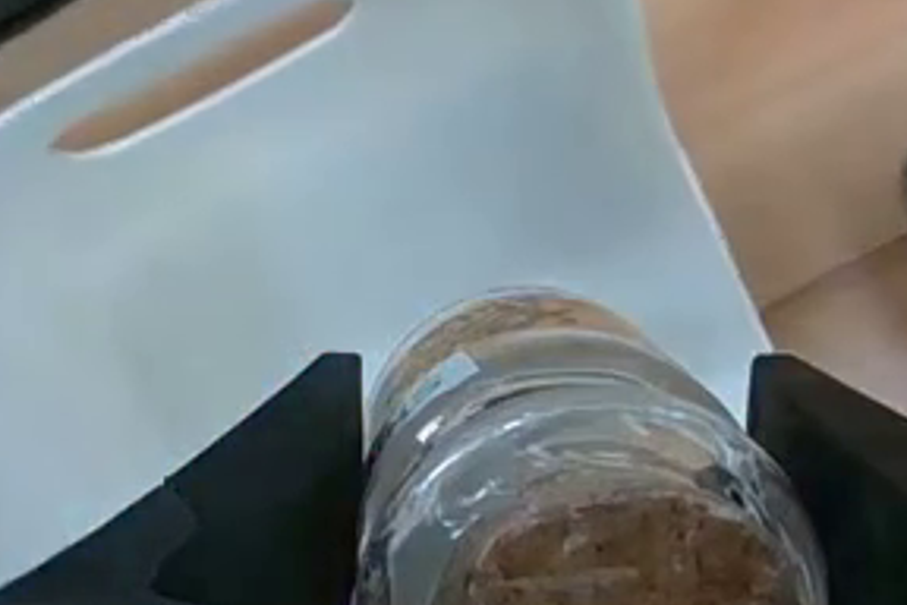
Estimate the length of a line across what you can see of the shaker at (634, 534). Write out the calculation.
Physical span ≈ 3.5 cm
Endpoints: (360, 534), (810, 534)
Span in pixels = 810 − 360 = 450 px
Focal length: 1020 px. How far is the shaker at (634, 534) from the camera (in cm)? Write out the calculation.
Depth = focal length × physical span ÷ span in pixels = 1020 × 3.5 ÷ 450 = 7.9 cm
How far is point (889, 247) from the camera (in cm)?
22.1
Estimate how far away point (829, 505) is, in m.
0.084
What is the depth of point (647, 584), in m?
0.073
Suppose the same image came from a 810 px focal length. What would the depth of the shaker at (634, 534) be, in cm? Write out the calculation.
Depth = focal length × physical span ÷ span in pixels = 810 × 3.5 ÷ 450 = 6.3 cm
